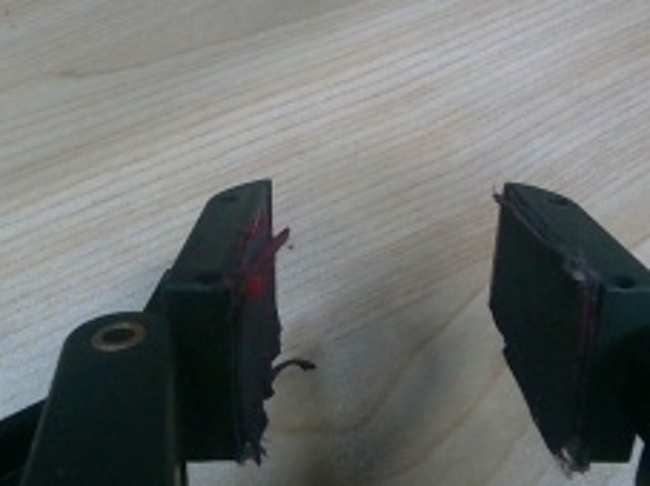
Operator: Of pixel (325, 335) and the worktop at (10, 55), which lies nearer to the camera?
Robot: pixel (325, 335)
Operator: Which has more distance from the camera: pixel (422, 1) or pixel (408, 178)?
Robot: pixel (422, 1)
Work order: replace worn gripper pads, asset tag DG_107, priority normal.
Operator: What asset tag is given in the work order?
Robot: DG_107
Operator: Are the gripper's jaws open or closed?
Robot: The jaws are open, with a gap between them.
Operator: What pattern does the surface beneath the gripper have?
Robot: Wood grain
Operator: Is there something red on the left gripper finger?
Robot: Yes, a bit of red
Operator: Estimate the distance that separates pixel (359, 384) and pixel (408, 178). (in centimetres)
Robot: 4.9
